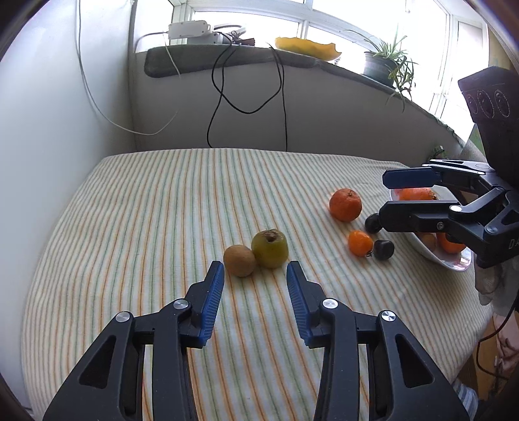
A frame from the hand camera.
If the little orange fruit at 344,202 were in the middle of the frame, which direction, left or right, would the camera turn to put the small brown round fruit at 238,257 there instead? left
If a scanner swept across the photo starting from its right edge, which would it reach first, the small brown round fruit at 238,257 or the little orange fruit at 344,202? the little orange fruit
